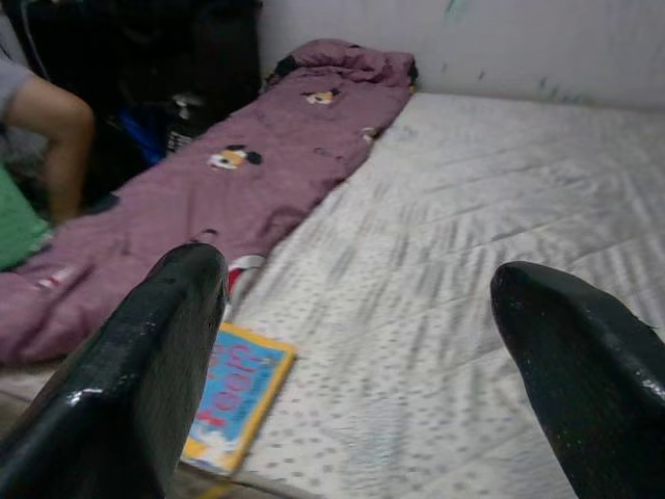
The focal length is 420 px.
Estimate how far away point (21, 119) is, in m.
1.02
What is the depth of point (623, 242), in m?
0.70
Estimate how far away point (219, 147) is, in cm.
101.7
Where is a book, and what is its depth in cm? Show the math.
Position in the image: (236, 395)
Edge pixels: (211, 472), (260, 334)
Apparent span = √((260 - 211)² + (472 - 334)²) = 146 px
Actual span ≈ 16.9 cm
Distance = focal length · actual span / apparent span = 420 · 16.9 / 146 = 48.6 cm
